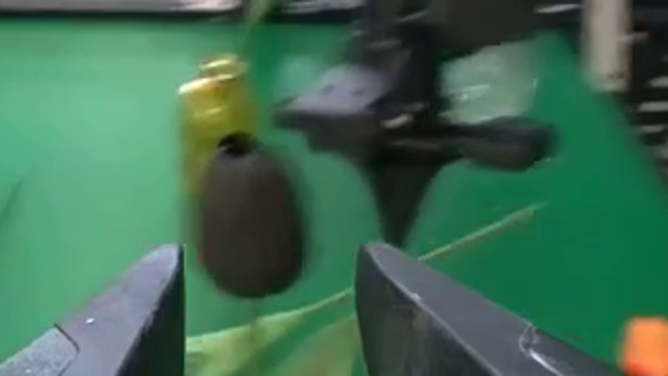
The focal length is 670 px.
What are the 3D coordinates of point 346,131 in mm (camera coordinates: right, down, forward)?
(5, -33, 391)

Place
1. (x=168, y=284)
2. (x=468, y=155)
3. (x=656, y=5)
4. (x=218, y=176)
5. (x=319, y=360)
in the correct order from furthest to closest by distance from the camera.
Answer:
(x=656, y=5) > (x=319, y=360) > (x=468, y=155) > (x=218, y=176) > (x=168, y=284)

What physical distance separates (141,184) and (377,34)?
0.926 feet

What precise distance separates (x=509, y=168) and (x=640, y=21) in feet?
1.81

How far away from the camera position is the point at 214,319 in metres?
0.50

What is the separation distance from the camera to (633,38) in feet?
2.88

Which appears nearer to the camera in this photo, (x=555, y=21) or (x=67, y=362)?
(x=67, y=362)

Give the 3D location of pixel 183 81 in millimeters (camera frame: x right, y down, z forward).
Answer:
(-158, -111, 681)

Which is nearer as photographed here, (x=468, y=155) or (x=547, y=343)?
(x=547, y=343)

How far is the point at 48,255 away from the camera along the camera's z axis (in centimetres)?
51.2

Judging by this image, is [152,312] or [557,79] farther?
[557,79]

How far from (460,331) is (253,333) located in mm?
438

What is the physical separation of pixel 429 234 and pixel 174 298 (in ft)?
1.71

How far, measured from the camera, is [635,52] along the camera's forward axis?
89.2 cm

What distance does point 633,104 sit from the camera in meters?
0.95

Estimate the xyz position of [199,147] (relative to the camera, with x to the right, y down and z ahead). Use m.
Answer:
(-0.110, -0.033, 0.534)

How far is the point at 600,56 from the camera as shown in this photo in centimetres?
79.3

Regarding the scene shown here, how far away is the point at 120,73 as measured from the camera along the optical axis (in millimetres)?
673

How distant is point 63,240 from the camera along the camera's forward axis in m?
0.52

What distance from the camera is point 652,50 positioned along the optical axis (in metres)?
0.89

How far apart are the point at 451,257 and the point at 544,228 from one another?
3.81 inches

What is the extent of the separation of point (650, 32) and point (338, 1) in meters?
0.38

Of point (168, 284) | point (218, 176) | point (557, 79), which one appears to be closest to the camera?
point (168, 284)
